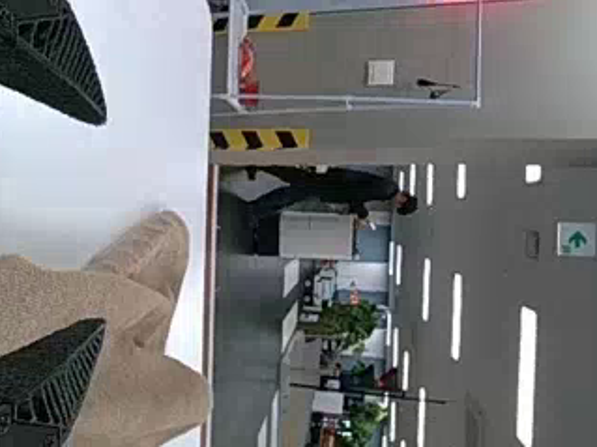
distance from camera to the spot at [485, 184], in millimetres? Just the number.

5225

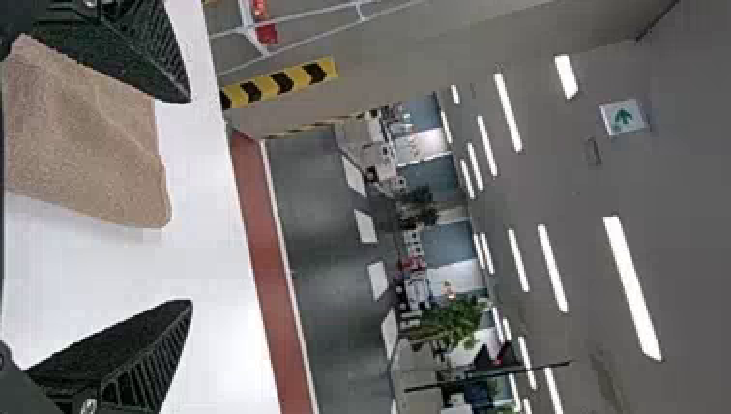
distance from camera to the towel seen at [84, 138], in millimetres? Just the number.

330

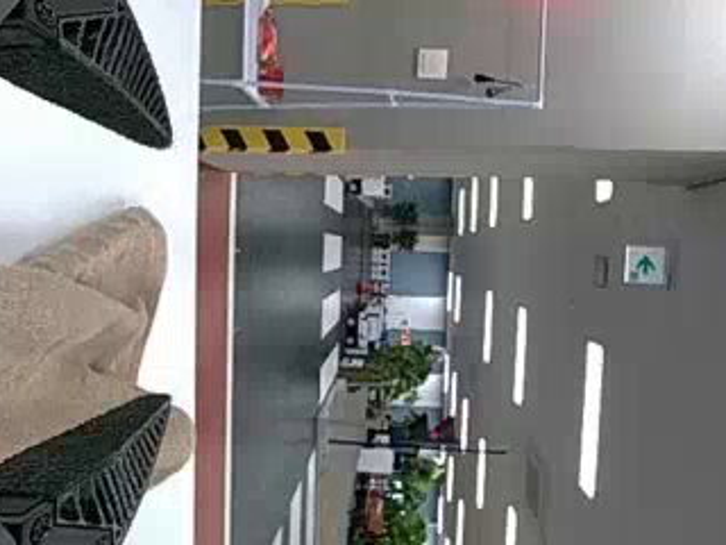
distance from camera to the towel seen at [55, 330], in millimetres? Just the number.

308

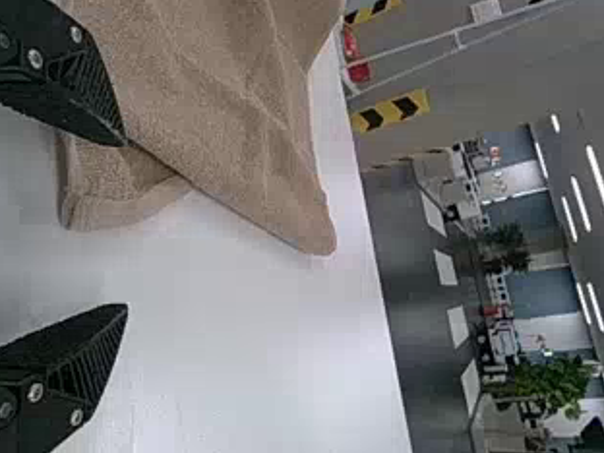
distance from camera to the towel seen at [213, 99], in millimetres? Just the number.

319

